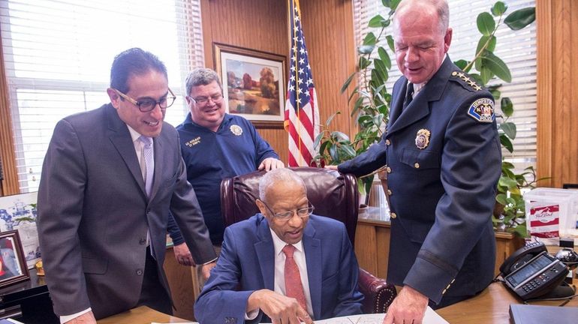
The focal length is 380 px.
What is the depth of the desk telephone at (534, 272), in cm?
118.2
